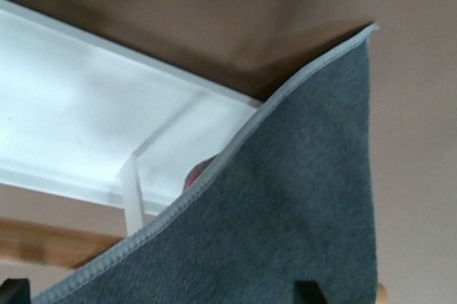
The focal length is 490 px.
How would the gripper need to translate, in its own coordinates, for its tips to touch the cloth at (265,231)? right: 4.2 centimetres, up: 0.5 centimetres, forward: 4.8 centimetres
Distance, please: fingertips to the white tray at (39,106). 12.5 centimetres
